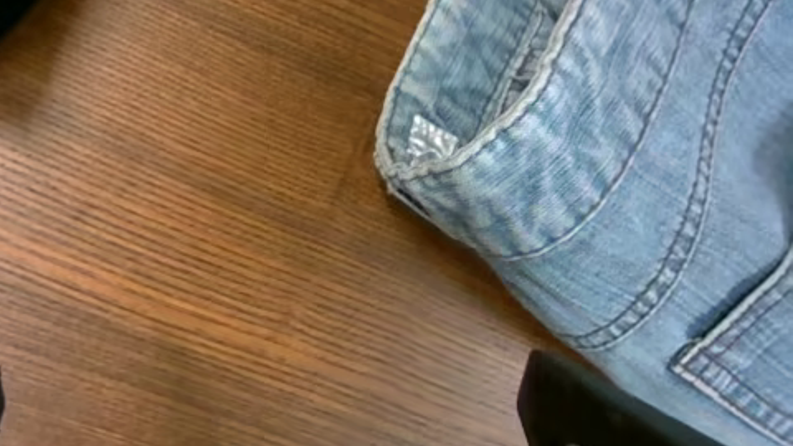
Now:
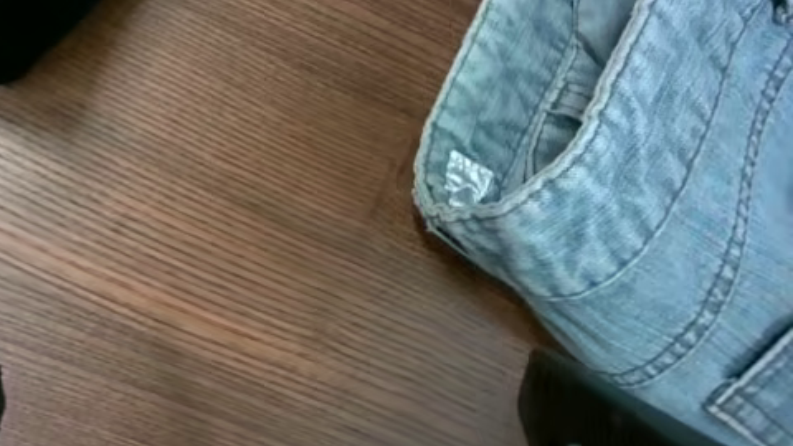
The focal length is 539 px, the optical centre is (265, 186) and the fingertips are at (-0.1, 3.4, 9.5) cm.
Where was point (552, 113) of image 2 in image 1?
[517, 79]
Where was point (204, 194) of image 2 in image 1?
[165, 179]
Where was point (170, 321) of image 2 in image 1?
[134, 307]
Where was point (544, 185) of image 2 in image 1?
[497, 135]
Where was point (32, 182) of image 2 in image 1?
out of view
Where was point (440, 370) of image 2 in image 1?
[411, 351]
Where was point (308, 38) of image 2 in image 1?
[267, 20]
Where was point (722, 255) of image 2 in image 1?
[682, 212]
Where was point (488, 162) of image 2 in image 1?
[452, 128]
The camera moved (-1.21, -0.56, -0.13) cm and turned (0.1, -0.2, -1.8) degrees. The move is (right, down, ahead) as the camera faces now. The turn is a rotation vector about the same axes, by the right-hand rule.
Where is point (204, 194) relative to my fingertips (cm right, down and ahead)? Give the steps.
Match in image 1: (165, 179)
Lens distortion: small
With the camera's turn undone = (165, 179) rotated by (-0.1, 0.2, 1.8) degrees = (167, 177)
Parallax in x = 167 - 204 = -37 px
Pixels from centre = 167 - 265 = -98 px
Depth = (focal length * move right - pixels from centre * move ahead) / parallax = (539 * (-1.21) - (-98) * (-0.13)) / (-37) = (-652.19 - 12.74) / (-37) = -664.93 / (-37) = 18.0 cm
Right of the camera = (x - centre x) * depth / focal length = (204 - 265) * 18.0 / 539 = -2.0 cm
Down from the camera = (y - centre y) * depth / focal length = (194 - 186) * 18.0 / 539 = 0.3 cm
From the fingertips = (right, down, depth) - fingertips = (-2.0, 0.3, 18.0) - (-0.1, 3.4, 9.5) = (-1.9, -3.1, 8.5) cm
If I closed now, would that point be between the fingertips? no
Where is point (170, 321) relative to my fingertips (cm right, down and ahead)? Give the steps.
Match in image 1: (134, 307)
Lens distortion: small
With the camera's turn undone = (134, 307) rotated by (-0.1, 0.2, 1.8) degrees = (132, 304)
Parallax in x = 132 - 170 = -38 px
Pixels from centre = 132 - 265 = -133 px
Depth = (focal length * move right - pixels from centre * move ahead) / parallax = (539 * (-1.21) - (-133) * (-0.13)) / (-38) = (-652.19 - 17.29) / (-38) = -669.48 / (-38) = 17.6 cm
Right of the camera = (x - centre x) * depth / focal length = (170 - 265) * 17.6 / 539 = -3.1 cm
Down from the camera = (y - centre y) * depth / focal length = (321 - 186) * 17.6 / 539 = 4.4 cm
From the fingertips = (right, down, depth) - fingertips = (-3.1, 4.4, 17.6) - (-0.1, 3.4, 9.5) = (-3.0, 1.0, 8.1) cm
If I closed now, would that point be between the fingertips? no
